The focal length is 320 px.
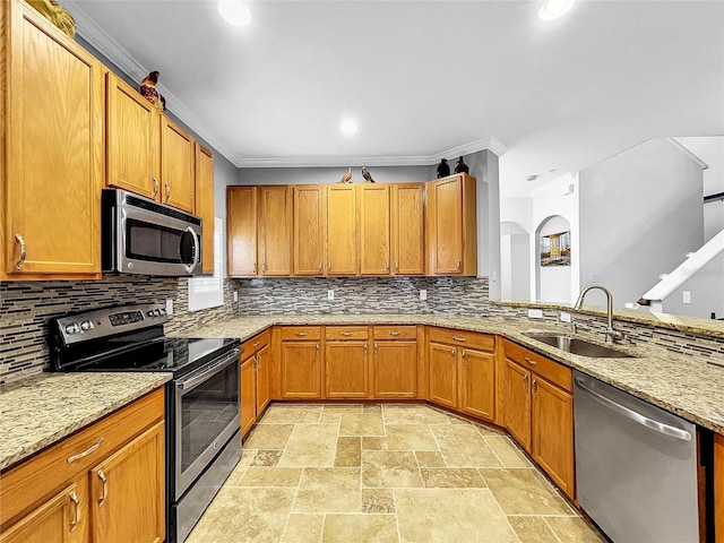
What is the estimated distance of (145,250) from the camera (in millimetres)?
1681

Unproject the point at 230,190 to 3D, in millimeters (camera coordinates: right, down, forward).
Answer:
(-1470, -902, 3520)

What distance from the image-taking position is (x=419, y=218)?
3479 mm

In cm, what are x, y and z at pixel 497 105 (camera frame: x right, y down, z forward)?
(110, -135, 257)

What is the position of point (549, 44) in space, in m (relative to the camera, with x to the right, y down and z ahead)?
(1.11, -1.35, 1.88)

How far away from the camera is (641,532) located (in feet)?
4.35

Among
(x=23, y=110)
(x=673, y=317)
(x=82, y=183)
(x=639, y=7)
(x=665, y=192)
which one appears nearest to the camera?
(x=23, y=110)

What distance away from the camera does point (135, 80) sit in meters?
2.10

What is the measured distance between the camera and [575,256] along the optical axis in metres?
4.91

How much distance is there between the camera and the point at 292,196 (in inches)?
138

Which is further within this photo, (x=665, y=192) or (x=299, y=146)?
(x=665, y=192)

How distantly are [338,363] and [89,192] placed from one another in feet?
8.02

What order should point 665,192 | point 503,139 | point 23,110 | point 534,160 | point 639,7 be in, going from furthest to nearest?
point 665,192 > point 534,160 > point 503,139 > point 639,7 > point 23,110

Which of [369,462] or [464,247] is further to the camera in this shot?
[464,247]

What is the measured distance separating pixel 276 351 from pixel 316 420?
0.77m

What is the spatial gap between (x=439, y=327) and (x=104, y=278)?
263 centimetres

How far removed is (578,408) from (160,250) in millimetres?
2495

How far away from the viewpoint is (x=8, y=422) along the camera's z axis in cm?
100

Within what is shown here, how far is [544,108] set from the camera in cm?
262

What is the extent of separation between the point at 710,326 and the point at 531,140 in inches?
90.1

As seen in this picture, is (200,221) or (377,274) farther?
(377,274)

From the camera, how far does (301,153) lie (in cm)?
350

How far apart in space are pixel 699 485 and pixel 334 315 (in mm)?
3042
